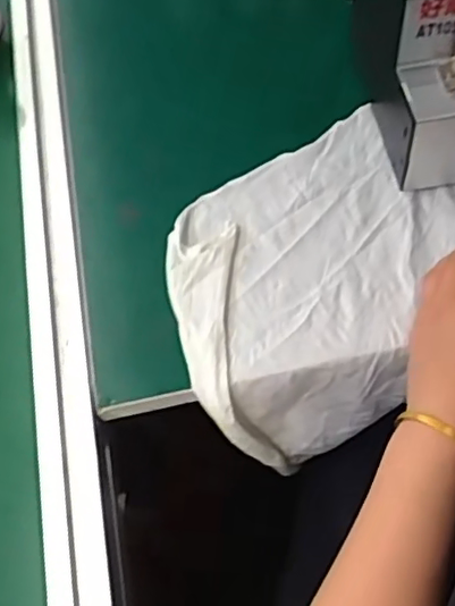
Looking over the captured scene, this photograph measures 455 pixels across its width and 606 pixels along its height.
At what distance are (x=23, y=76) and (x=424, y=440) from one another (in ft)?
1.73

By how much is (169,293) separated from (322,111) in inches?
16.36

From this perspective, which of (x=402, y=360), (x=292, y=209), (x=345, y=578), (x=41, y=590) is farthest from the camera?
(x=292, y=209)

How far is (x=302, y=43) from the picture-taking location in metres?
0.73

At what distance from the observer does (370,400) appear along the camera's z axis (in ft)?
1.76

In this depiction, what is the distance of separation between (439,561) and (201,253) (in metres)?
0.28

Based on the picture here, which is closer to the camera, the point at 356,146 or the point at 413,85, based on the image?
the point at 413,85

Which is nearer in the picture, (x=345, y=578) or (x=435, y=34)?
(x=345, y=578)

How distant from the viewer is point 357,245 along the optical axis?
1.756 ft

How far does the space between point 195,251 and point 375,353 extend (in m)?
0.16

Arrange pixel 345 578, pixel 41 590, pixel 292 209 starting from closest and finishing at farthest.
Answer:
pixel 345 578, pixel 41 590, pixel 292 209

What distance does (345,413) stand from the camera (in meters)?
0.54

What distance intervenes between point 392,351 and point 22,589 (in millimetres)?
303

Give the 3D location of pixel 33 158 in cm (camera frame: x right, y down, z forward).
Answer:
(-17.0, -12.7, 61.4)

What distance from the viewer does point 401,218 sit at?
1.761 ft

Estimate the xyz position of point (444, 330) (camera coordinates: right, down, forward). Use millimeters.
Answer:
(138, 18, 427)

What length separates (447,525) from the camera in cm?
39.6

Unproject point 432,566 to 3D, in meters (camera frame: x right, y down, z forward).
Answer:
(0.122, 0.157, 0.389)

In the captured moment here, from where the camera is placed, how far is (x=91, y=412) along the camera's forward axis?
1.587 feet

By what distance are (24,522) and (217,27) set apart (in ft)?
1.86

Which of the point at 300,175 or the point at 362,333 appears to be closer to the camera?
the point at 362,333

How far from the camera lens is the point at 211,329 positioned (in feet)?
1.61

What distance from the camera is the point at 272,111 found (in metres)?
0.83
